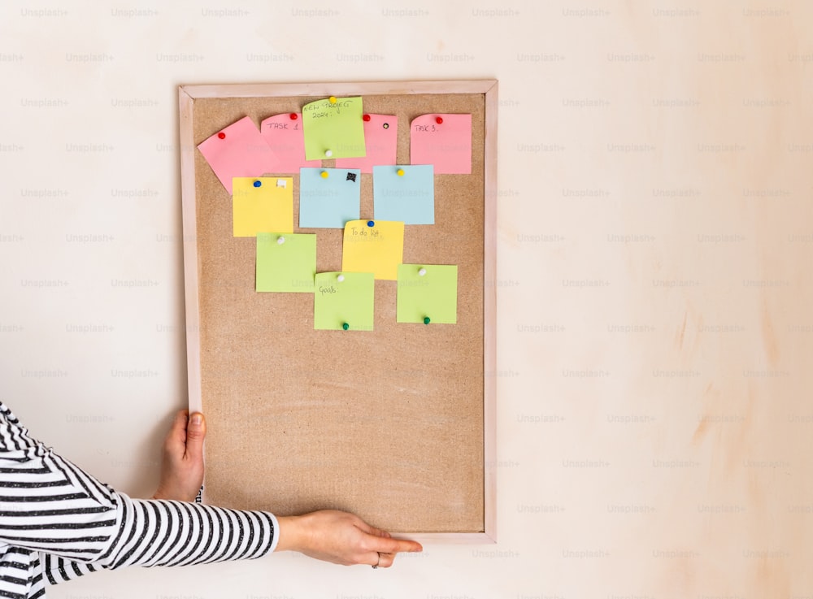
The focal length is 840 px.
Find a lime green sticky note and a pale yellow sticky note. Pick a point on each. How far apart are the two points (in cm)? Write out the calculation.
Lime green sticky note: at (333, 128), depth ≈ 106.7 cm
Pale yellow sticky note: at (373, 248), depth ≈ 107.4 cm
Difference across the image ≈ 16.0 cm
Depth difference = 107.4 - 106.7 = 0.7 cm
Distance = √(difference across the image² + depth difference²) = √(16.0² + 0.7²) = 16.0 cm
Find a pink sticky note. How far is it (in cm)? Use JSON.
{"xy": [237, 153], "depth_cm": 107.3}
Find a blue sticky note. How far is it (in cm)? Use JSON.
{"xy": [404, 193], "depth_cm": 107.0}
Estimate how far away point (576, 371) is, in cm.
110.4
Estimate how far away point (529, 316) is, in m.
1.10
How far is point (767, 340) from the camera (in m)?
1.09
